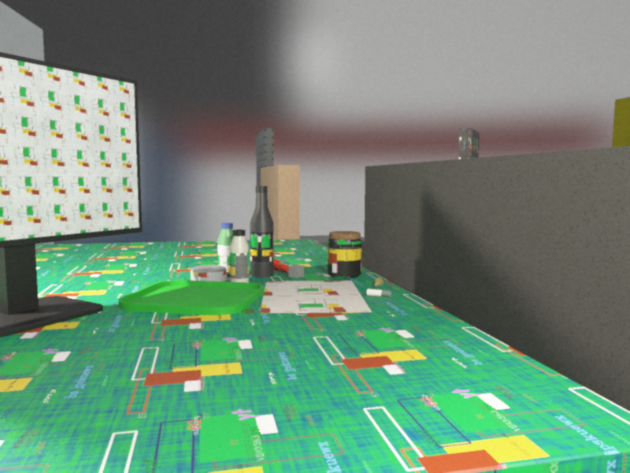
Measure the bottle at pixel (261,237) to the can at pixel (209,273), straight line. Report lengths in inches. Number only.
6.6
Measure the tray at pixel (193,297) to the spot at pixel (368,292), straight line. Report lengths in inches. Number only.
14.5
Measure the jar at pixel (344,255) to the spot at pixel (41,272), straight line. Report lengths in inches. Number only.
31.7
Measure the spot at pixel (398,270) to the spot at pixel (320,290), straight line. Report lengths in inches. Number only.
29.2
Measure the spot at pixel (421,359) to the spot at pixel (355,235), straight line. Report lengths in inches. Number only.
23.4
